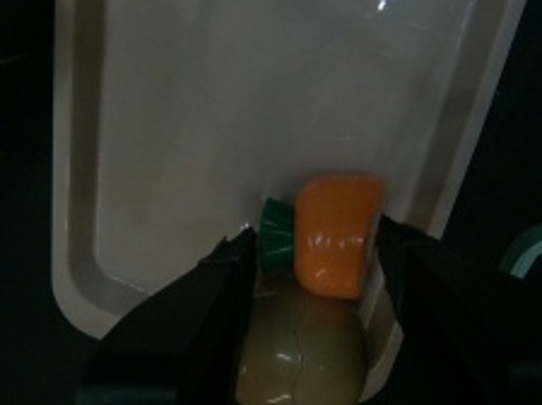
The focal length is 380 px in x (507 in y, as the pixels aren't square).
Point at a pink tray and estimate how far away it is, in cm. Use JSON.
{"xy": [254, 59], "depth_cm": 14.5}
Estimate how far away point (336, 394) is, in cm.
13.9
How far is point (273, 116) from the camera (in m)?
0.151
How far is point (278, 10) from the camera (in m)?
0.140
